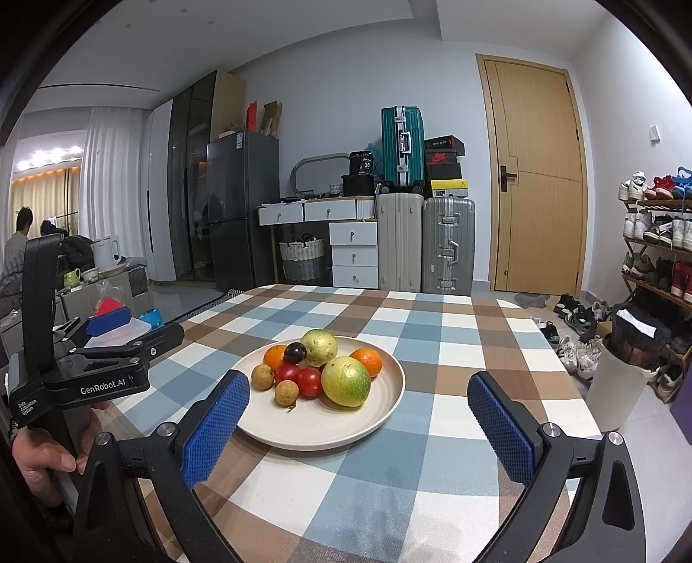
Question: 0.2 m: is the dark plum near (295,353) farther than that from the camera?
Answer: Yes.

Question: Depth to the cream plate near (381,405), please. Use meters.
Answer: 0.259 m.

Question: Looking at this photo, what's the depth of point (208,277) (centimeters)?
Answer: 249.4 cm.

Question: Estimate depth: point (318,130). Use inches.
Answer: 82.5 in.

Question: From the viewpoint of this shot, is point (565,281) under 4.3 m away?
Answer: Yes.

